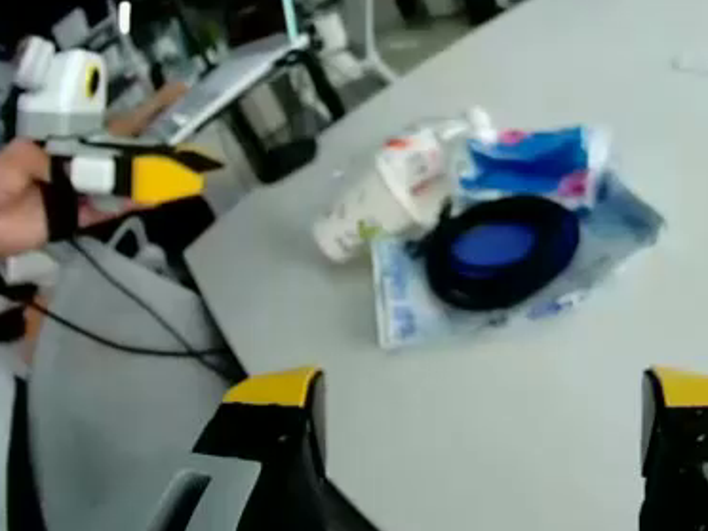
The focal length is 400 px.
<question>Out of point (552, 166) and point (549, 453), which is closer in? Answer in a sentence.</question>
<answer>When point (552, 166) and point (549, 453) are compared by distance to the camera, the closer is point (549, 453).</answer>
<question>Checking: how far is point (404, 221) from point (549, 453)? Answer in a sentence.</question>
<answer>Between point (404, 221) and point (549, 453), the distance is 20.8 centimeters.</answer>
<question>Check whether the distance from the camera to point (491, 455) is below 40 centimeters. Write 1 for yes and 0 for no.</question>
<answer>1</answer>
<question>Compute the depth of point (615, 265) in camera coordinates. Answer in a sentence.</question>
<answer>In camera coordinates, point (615, 265) has a depth of 22.3 centimeters.</answer>
<question>Please determine whether point (564, 151) is closer to the camera than point (238, 273). Write 1 for yes and 0 for no.</question>
<answer>1</answer>
<question>Point (238, 273) and point (491, 455): distance? Answer in a sentence.</question>
<answer>The straight-line distance between point (238, 273) and point (491, 455) is 33.6 centimeters.</answer>
